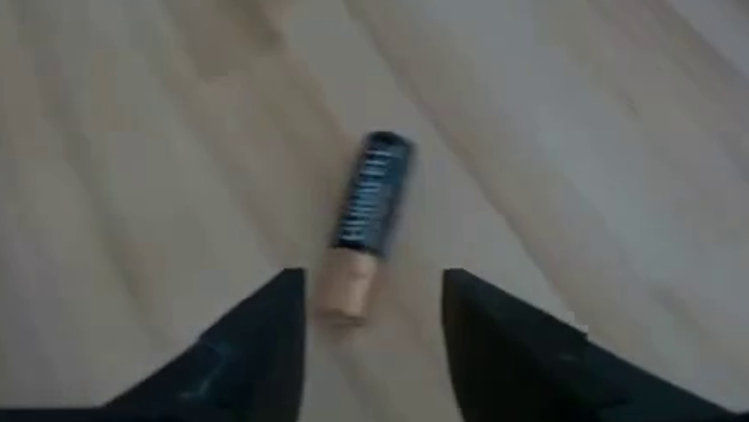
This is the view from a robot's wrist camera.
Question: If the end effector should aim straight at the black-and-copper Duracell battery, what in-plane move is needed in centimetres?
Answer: 0.4 right, then 0.8 up

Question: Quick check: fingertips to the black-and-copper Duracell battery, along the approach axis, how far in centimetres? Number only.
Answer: 3.6

